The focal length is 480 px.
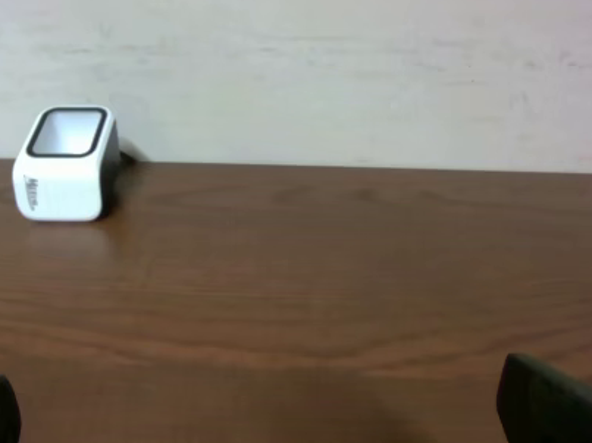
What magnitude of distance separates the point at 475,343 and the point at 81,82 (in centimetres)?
50.2

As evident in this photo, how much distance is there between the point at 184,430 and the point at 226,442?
2.6 centimetres

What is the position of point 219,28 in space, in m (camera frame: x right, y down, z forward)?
(-0.086, -0.215, 0.529)

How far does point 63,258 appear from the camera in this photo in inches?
16.13

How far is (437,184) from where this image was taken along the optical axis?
59.6 centimetres

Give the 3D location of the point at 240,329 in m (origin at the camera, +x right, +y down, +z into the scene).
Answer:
(-0.042, 0.080, 0.350)

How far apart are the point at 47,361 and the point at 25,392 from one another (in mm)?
27

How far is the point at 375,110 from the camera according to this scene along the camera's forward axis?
1.922ft

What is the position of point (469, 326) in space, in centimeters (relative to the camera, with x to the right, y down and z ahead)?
(12.9, 7.9, 37.2)

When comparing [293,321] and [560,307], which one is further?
[560,307]

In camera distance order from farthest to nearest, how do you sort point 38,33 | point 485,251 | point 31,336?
1. point 38,33
2. point 485,251
3. point 31,336

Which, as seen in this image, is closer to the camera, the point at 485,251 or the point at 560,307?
the point at 560,307

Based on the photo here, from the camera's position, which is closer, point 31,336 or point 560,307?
point 31,336

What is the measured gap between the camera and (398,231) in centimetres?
49.0

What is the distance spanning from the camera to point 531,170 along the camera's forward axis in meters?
0.63

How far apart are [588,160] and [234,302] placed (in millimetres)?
503

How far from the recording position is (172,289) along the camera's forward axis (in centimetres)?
38.4

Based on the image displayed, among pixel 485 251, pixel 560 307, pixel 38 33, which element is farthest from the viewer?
pixel 38 33

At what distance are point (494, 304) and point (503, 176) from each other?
0.28 m

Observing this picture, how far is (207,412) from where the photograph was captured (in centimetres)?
28.3

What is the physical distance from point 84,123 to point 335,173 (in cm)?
30.0

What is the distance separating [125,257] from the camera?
419mm

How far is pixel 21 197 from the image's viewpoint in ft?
1.46
